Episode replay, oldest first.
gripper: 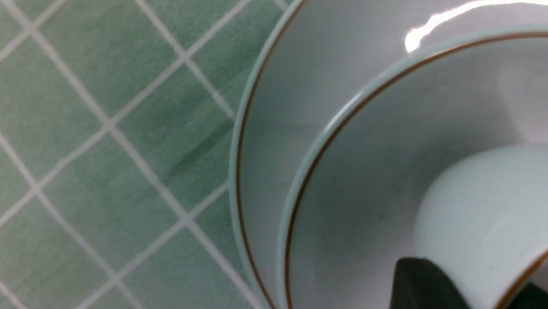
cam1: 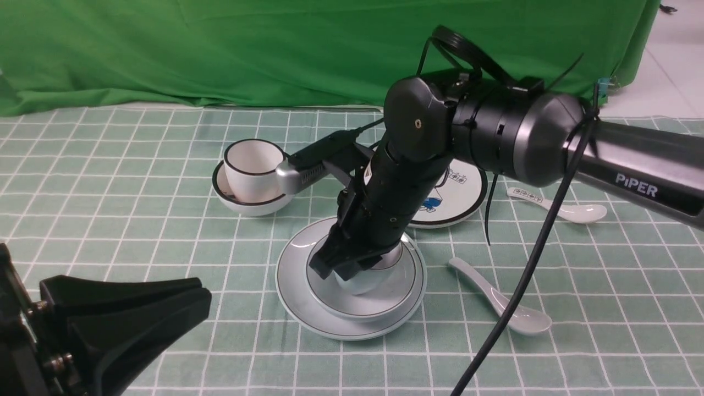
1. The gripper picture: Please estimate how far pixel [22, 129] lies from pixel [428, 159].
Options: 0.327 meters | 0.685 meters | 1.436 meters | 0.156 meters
0.156 meters
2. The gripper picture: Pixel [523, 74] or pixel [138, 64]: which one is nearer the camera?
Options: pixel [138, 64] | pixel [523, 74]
pixel [523, 74]
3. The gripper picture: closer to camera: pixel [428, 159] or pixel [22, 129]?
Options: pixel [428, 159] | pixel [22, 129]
pixel [428, 159]
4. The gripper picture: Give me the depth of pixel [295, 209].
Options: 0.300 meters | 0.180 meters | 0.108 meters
0.180 meters
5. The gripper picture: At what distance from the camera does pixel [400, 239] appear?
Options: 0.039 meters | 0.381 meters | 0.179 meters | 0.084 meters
0.179 meters
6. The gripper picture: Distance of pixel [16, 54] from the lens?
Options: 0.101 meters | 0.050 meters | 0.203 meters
0.203 meters
